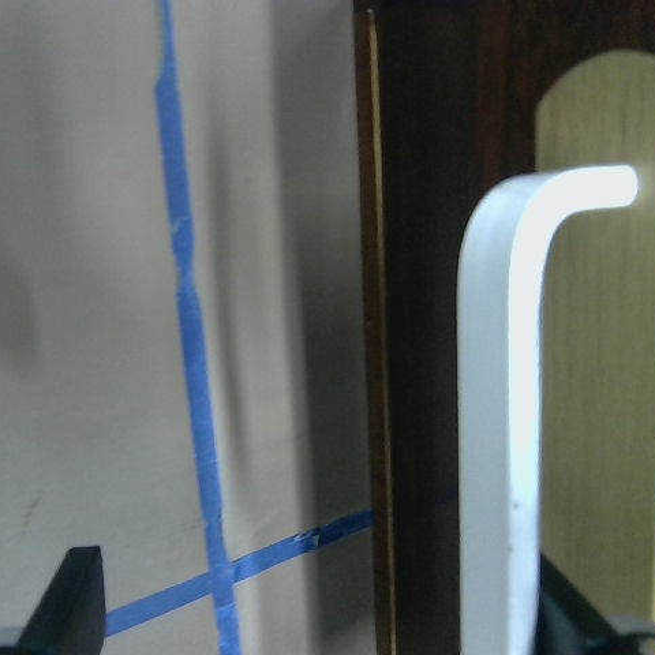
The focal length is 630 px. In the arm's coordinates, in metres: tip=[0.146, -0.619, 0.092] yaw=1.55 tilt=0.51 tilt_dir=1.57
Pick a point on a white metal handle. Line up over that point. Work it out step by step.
White metal handle: pixel (516, 221)
Where the gripper would land: (152, 459)
Error right in the image ≈ 0.029 m
Error up in the image ≈ 0.081 m
Image right, in the arm's axes = (cos(yaw), sin(yaw)) = (cos(1.55), sin(1.55)) = (0.021, 1.000)
Image up, in the arm's axes = (-sin(yaw), cos(yaw)) = (-1.000, 0.021)
Move = error right · image right + error up · image up = 0.029 · (0.021, 1.000) + 0.081 · (-1.000, 0.021) = (-0.080, 0.031) m
Target = tip + move = (0.146, -0.619) + (-0.080, 0.031) = (0.066, -0.588) m
Length of the move = √((-0.080)² + 0.031²) = 0.086 m
Lined up to begin with (within 0.02 m)? 0.086 ≥ 0.02, so no
